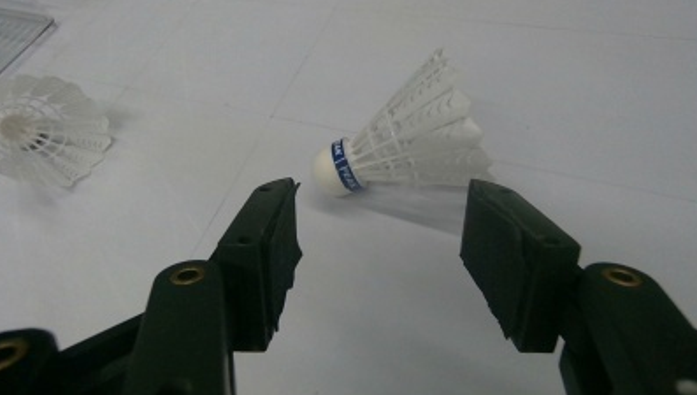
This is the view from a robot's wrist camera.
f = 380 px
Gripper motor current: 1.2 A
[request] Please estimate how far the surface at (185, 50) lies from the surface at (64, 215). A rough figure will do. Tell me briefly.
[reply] About 5in, straight-line.
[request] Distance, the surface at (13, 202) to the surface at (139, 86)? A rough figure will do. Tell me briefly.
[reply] Roughly 4in.
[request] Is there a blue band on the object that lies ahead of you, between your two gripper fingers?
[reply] Yes, there is a blue band around its rounded tip.
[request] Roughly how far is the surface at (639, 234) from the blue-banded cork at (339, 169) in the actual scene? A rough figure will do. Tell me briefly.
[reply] approx 5in
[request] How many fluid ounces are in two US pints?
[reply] 32 US fluid ounces
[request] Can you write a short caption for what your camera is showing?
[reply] Two dark gripper fingers reach toward a white shuttlecock on a pale surface, with another shuttlecock off to the left.
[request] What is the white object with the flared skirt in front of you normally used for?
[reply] It is hit back and forth over a net with rackets in badminton.
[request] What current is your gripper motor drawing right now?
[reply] My gripper motor is drawing 1.2 A.
